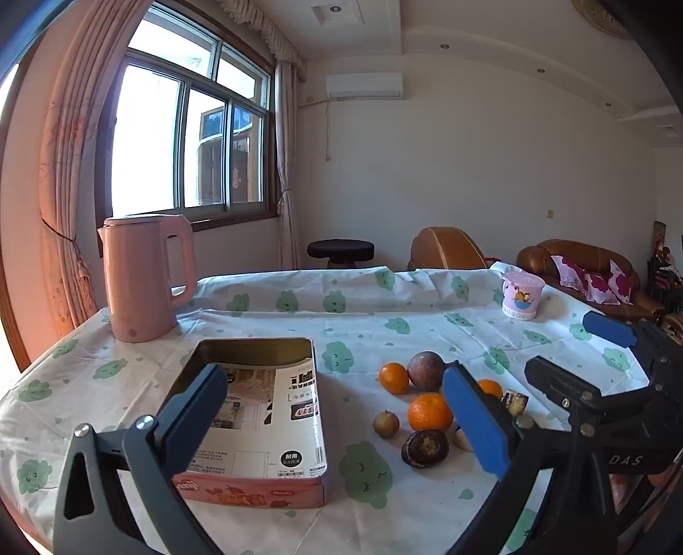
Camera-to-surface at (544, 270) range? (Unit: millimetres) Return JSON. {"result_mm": 1870}
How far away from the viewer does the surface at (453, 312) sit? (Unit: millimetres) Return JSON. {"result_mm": 492}
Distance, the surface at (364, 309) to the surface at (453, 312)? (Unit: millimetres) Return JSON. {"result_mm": 184}
